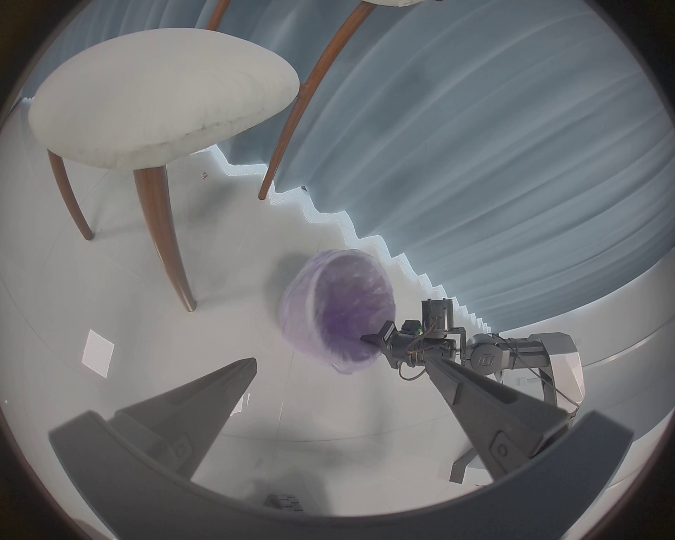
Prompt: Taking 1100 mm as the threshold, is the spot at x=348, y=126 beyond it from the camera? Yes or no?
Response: no

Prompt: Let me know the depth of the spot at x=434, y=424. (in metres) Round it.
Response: roughly 0.69 m

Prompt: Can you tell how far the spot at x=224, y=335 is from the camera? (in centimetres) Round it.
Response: roughly 39 cm

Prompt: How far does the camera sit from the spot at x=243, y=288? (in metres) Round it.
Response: roughly 0.46 m

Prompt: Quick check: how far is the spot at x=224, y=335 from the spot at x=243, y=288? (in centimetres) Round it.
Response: roughly 14 cm

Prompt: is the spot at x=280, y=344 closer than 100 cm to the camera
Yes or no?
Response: yes

